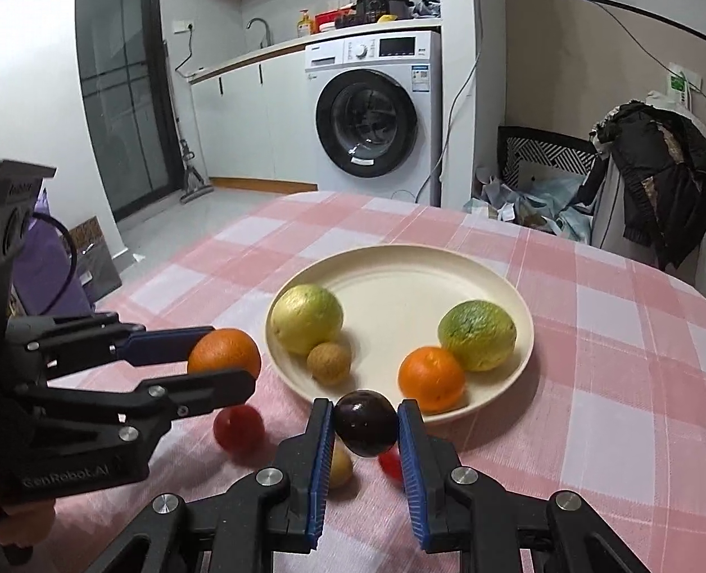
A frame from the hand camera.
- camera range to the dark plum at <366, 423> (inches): 4.3
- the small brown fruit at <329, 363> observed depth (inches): 8.5
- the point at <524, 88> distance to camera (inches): 72.3
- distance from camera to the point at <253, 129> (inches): 81.2
